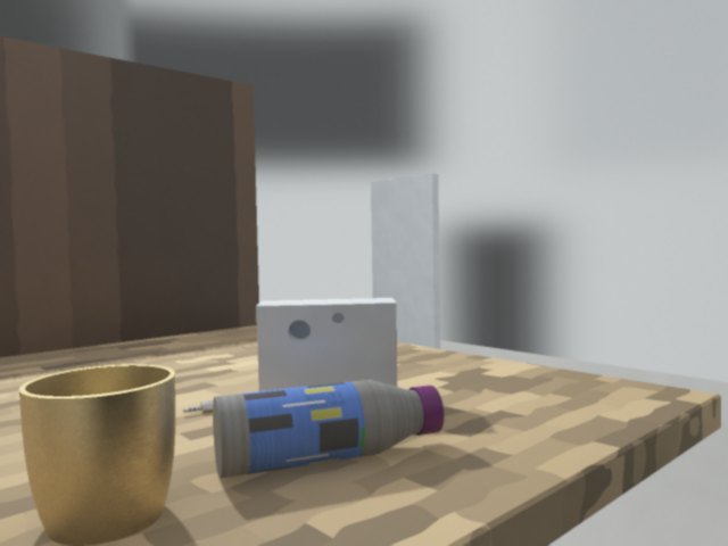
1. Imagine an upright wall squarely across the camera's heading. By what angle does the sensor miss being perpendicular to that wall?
87 degrees.
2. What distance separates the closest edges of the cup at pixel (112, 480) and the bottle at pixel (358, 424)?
0.024 metres.
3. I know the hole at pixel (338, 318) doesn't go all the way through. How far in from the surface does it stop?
0.005 metres.
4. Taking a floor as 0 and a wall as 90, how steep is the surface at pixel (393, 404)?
58 degrees.
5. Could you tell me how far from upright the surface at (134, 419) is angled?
1 degree.
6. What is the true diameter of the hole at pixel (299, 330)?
0.017 metres.
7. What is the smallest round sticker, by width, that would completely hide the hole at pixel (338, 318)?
0.009 metres.
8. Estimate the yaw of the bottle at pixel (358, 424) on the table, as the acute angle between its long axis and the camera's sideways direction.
20 degrees.
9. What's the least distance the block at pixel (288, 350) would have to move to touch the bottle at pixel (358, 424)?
0.072 metres.
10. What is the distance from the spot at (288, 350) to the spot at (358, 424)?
0.136 metres.
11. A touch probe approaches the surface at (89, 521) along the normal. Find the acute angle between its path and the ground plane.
12 degrees.
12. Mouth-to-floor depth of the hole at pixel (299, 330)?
0.013 metres.
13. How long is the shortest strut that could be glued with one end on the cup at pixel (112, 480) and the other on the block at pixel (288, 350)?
0.147 metres.
